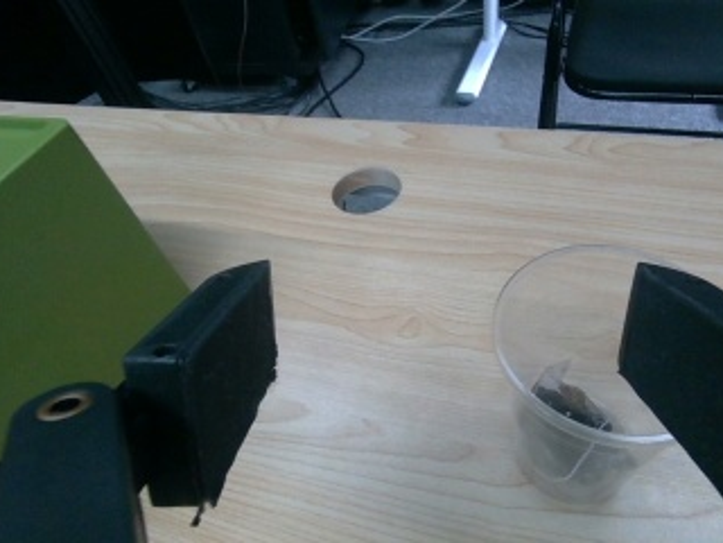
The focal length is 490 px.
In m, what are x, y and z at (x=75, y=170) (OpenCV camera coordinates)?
(-0.124, -0.044, 0.223)

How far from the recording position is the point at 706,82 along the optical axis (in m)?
0.639

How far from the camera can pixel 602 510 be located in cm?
19.2

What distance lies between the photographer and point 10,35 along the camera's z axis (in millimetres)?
1264

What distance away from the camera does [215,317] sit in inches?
3.01

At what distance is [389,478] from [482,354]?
0.250 ft

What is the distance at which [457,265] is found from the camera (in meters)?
0.289

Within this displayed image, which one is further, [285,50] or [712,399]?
[285,50]

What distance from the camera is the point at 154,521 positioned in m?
0.228

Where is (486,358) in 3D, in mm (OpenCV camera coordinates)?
(64, 44, 246)

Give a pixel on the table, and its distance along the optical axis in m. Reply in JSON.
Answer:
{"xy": [430, 261], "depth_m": 0.295}

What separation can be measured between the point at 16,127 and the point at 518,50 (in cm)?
167.7

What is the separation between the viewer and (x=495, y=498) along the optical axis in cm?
20.3

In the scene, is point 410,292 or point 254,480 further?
point 410,292

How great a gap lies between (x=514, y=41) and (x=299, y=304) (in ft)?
5.482

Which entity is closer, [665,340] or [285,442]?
[665,340]

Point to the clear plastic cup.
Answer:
[581,367]

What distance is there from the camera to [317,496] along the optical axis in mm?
219

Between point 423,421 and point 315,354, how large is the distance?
71 mm
